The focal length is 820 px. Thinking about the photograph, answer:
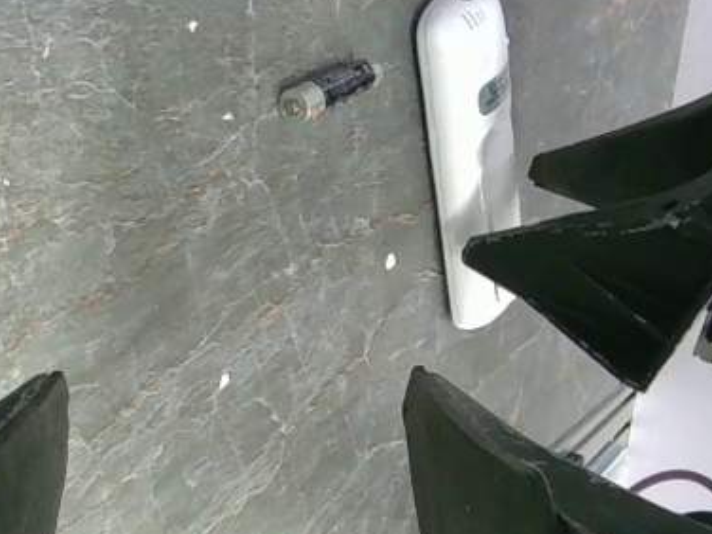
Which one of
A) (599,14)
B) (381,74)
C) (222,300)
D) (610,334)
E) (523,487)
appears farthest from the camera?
(599,14)

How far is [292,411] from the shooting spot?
0.264 meters

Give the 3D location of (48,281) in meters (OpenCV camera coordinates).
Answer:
(-0.065, 0.003, 0.167)

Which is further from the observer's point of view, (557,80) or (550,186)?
(557,80)

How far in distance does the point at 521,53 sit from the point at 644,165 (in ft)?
0.261

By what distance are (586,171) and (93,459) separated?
24.7cm

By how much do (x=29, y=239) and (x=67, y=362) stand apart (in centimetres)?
3.1

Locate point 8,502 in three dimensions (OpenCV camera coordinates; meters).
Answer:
(-0.046, 0.031, 0.102)

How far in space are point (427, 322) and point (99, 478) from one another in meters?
0.182

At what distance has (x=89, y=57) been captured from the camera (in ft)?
0.546

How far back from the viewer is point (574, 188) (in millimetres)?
364

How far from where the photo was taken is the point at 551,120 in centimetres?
43.8

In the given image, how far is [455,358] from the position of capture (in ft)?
1.256

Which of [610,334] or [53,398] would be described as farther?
[610,334]

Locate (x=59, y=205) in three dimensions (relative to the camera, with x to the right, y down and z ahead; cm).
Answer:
(-6.3, -1.3, 16.6)

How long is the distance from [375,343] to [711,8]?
56.1 centimetres

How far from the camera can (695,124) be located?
32.9 centimetres

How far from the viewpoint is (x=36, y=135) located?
0.158 meters

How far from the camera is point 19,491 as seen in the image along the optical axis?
10.8cm

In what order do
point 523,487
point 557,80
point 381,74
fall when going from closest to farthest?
1. point 523,487
2. point 381,74
3. point 557,80

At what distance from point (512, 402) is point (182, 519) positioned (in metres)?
0.281

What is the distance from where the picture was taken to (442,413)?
4.92 inches

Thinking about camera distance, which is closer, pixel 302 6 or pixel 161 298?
pixel 161 298
